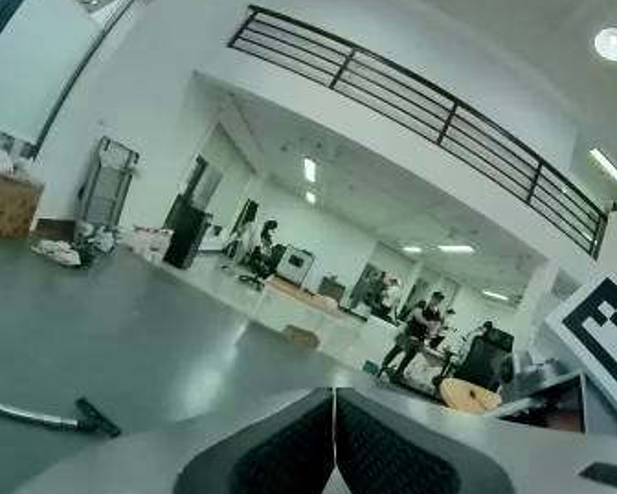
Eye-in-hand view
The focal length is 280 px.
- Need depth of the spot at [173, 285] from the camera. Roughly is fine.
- 2.9 m
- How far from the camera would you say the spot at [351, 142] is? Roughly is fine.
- 3.1 m
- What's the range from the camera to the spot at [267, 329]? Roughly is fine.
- 3.0 m
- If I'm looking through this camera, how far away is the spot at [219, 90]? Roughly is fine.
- 3.8 m
